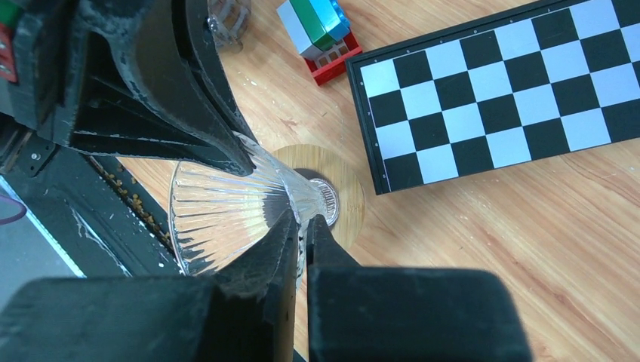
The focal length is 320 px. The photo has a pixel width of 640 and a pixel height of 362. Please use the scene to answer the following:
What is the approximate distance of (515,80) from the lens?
32.9cm

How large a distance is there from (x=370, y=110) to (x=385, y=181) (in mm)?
80

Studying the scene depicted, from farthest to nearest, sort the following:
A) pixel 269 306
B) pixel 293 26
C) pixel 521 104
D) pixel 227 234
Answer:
pixel 293 26 > pixel 521 104 > pixel 227 234 > pixel 269 306

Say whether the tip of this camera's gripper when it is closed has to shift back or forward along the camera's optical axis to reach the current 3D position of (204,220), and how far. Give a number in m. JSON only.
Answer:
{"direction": "forward", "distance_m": 0.052}

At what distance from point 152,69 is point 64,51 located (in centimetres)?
1.8

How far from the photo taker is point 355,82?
1.186 feet

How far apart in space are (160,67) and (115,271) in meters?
0.467

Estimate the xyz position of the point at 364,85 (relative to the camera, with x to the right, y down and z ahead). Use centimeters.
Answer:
(5.4, -10.4, 36.0)

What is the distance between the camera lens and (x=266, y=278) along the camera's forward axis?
74 millimetres

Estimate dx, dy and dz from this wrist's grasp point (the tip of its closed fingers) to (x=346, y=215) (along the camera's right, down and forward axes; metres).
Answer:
(0.028, 0.010, 0.098)

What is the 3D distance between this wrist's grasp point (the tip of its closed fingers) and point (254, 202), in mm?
74

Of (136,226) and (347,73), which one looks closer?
(347,73)

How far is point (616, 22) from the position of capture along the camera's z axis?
12.34 inches

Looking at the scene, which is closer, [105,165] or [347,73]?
[347,73]

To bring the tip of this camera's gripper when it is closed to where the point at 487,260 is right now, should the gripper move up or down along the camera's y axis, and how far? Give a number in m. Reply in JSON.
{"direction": "down", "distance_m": 0.073}

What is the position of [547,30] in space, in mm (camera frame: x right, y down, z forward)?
(234, -151, 325)

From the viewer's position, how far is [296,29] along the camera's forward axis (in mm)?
367

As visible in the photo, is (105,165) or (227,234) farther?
(105,165)

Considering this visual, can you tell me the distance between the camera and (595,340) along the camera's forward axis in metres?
0.335

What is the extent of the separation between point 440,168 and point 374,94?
0.350 ft

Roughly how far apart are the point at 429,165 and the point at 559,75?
0.507 feet

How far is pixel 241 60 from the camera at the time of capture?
43.3 centimetres

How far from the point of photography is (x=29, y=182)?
0.490 meters

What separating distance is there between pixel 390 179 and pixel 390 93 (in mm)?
94

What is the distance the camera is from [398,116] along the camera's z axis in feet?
1.152

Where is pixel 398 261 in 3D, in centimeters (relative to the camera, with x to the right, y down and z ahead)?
(9.5, 9.7, 38.0)

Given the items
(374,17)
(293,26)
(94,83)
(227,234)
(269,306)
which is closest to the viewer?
(269,306)
